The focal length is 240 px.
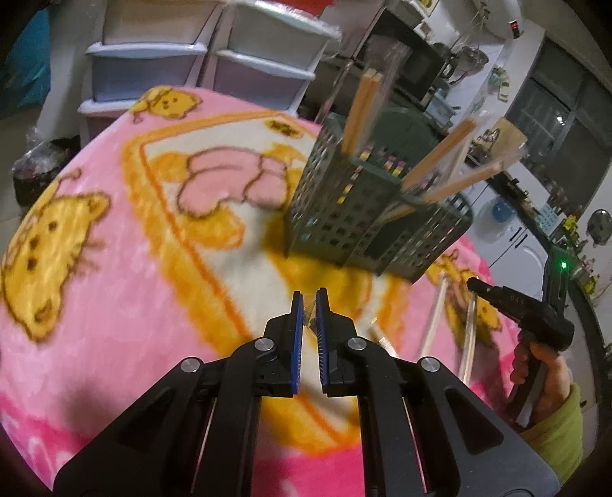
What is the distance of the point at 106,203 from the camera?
0.168m

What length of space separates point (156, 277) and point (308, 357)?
0.130 meters

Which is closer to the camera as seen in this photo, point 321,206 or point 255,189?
point 321,206

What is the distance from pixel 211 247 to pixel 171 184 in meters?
0.098

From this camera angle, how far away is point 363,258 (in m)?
0.242

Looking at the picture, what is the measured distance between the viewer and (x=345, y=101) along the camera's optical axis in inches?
45.71

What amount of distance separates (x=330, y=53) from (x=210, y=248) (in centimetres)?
78.5

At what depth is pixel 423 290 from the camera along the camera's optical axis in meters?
0.277

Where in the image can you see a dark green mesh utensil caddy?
(356, 229)

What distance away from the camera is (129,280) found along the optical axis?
140 millimetres

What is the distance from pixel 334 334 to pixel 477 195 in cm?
173.5

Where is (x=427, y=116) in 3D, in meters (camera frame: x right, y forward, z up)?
(0.699, 1.077, 0.727)

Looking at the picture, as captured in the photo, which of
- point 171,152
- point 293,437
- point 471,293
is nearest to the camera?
point 293,437

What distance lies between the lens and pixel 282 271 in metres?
0.209

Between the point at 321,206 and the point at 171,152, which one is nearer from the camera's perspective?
the point at 321,206

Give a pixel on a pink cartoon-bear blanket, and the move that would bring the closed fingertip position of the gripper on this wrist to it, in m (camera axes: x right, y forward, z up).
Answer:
(115, 306), offset (-0.133, -0.009, -0.009)

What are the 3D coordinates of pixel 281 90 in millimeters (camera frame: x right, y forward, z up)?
(-78, 638, 492)

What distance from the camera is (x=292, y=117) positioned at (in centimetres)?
55.9

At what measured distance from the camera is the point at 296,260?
0.738ft
